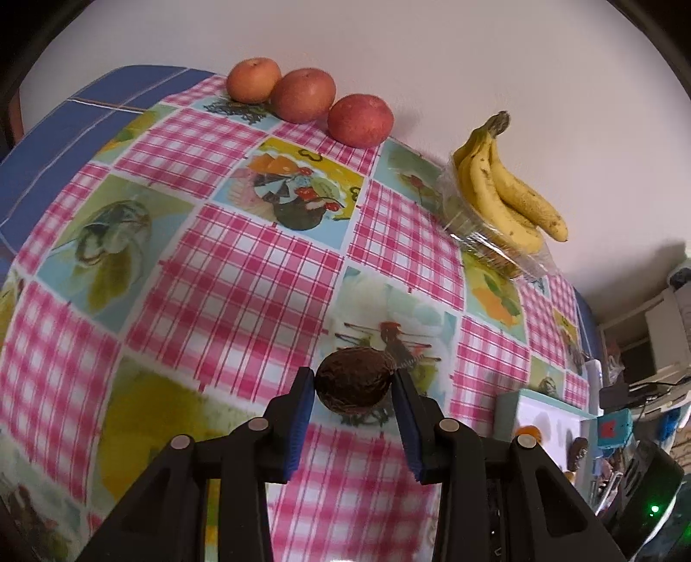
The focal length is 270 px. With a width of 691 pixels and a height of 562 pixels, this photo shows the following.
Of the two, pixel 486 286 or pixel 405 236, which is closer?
pixel 405 236

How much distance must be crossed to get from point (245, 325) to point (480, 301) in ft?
0.762

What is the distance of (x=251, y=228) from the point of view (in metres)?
0.190

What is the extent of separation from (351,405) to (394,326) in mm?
106

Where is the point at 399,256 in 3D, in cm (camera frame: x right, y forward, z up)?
(4.5, 23.6, 4.4)

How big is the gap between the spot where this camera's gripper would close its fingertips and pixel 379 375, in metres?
0.021

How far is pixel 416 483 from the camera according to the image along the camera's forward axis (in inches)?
6.57

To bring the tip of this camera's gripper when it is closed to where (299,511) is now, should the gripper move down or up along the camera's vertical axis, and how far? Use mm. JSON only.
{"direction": "down", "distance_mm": 98}

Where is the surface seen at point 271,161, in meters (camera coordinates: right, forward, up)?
(-0.076, 0.223, 0.138)

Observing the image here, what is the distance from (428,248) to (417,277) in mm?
44

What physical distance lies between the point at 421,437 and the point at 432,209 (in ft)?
0.964

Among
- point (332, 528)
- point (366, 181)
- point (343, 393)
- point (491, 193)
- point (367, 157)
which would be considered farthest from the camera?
point (367, 157)

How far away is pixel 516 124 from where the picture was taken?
264 millimetres

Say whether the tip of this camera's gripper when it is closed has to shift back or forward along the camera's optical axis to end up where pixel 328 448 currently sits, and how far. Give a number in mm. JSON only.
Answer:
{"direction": "forward", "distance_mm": 25}

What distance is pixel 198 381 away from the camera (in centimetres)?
13.8

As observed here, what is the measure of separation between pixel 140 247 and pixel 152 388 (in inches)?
4.02

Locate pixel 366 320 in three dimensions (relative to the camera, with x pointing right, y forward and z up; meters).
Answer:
(0.013, 0.202, -0.013)

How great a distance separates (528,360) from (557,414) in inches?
4.46

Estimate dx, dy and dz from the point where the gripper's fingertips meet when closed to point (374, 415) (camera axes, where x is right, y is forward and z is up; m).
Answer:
(0.018, 0.046, -0.045)

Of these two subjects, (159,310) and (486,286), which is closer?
(159,310)

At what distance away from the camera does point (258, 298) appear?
17.4cm

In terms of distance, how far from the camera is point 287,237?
19.9 centimetres

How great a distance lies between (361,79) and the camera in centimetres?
27.5

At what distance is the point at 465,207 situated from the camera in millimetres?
243

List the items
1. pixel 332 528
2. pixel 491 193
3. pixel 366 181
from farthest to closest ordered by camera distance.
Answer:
1. pixel 366 181
2. pixel 491 193
3. pixel 332 528

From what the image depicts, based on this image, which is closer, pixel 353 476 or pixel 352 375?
pixel 352 375

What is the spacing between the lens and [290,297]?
0.184 metres
